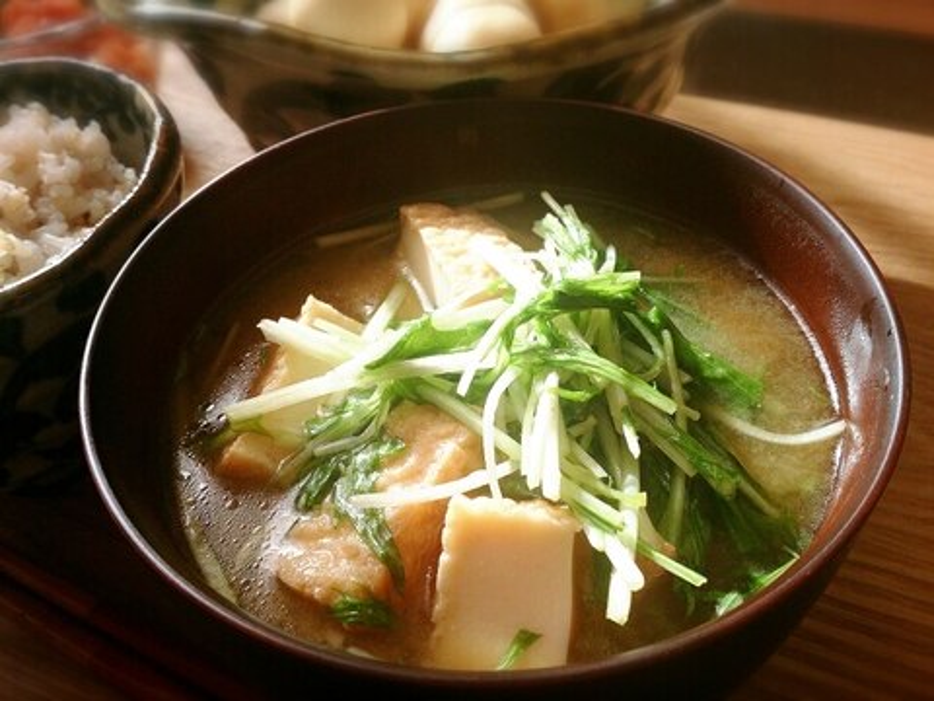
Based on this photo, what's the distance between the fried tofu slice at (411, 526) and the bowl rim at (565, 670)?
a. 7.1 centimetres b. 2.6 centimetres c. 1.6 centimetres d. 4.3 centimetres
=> d.
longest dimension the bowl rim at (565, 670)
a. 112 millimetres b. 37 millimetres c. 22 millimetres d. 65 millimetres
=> a.
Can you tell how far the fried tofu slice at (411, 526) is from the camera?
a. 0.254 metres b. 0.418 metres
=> a.
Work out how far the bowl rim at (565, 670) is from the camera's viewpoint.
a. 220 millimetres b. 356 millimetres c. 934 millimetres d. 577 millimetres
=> a.
